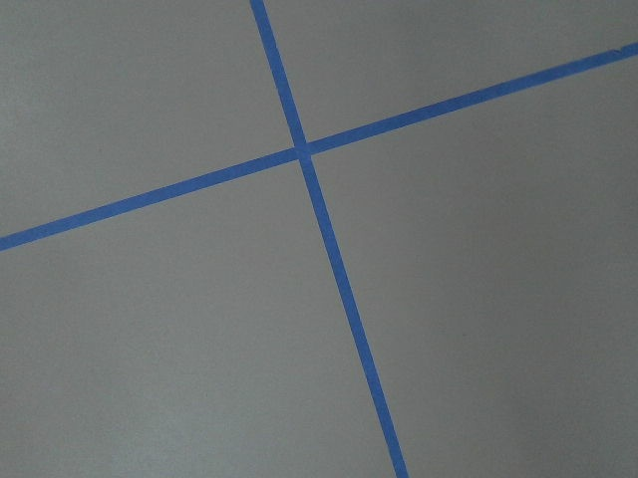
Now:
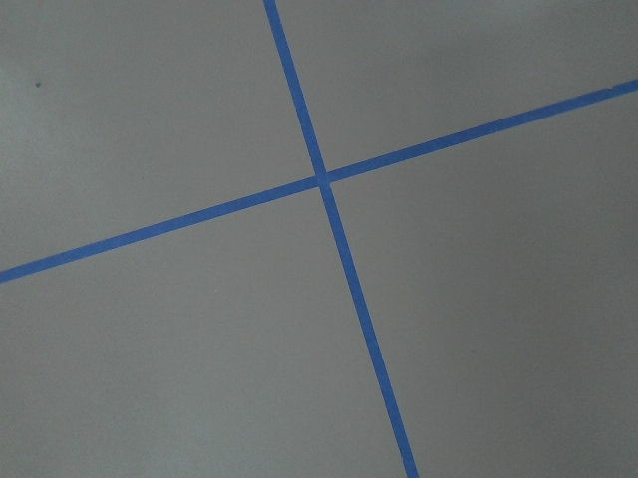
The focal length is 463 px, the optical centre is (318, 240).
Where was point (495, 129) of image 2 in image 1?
[493, 95]
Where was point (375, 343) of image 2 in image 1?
[360, 328]
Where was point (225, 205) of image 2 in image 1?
[195, 180]
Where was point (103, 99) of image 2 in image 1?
[52, 59]
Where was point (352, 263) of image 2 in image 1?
[335, 243]
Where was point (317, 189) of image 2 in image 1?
[297, 162]
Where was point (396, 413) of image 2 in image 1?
[382, 402]
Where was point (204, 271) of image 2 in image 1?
[173, 253]
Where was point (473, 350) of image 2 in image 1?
[464, 334]
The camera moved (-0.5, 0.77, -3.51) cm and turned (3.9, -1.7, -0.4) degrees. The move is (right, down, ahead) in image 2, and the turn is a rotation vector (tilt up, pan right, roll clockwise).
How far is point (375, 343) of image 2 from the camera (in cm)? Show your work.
Match in image 1: (360, 328)
Lens distortion: small
With the camera's turn undone = (360, 328) rotated by (-3.9, 1.7, 0.4) degrees = (374, 362)
Disparity in y = 362 - 343 = 19 px
Pixels from centre = 362 - 240 = 122 px
Depth = (focal length * move down - pixels from centre * move ahead) / disparity = (463 * 0.77 - 122 * (-3.51)) / 19 = (356.51 - (-428.22)) / 19 = 784.73 / 19 = 41.3 cm
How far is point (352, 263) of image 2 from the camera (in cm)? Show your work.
Match in image 1: (335, 243)
Lens distortion: small
With the camera's turn undone = (335, 243) rotated by (-3.9, 1.7, 0.4) degrees = (349, 275)
Disparity in y = 275 - 263 = 12 px
Pixels from centre = 275 - 240 = 35 px
Depth = (focal length * move down - pixels from centre * move ahead) / disparity = (463 * 0.77 - 35 * (-3.51)) / 12 = (356.51 - (-122.85)) / 12 = 479.36 / 12 = 39.9 cm
